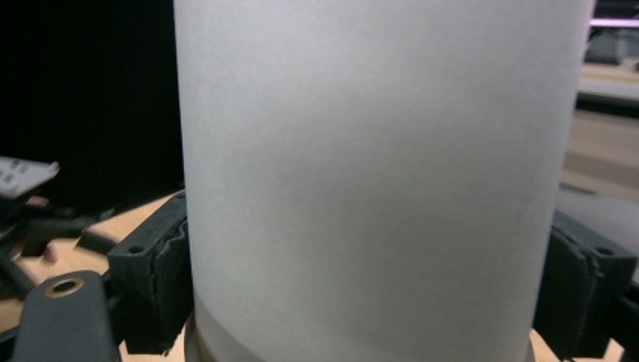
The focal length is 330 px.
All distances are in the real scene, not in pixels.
1. Tell me how far it is between point [618, 236] and point [626, 214].
24 centimetres
2. What is the distance between the camera and point [18, 204]?
29 centimetres
3. How far off is point [621, 178] from whoever took this picture?
124 centimetres
4. What depth does the camera see point [609, 106] at?
87 centimetres
5. Straight-line distance, point [621, 178] to point [18, 204]?
171 centimetres
6. So how far away from us is point [626, 214] in this picture?
170 centimetres
7. Which is closer to the camera if you compare point [618, 236] and point [574, 147]?
point [574, 147]
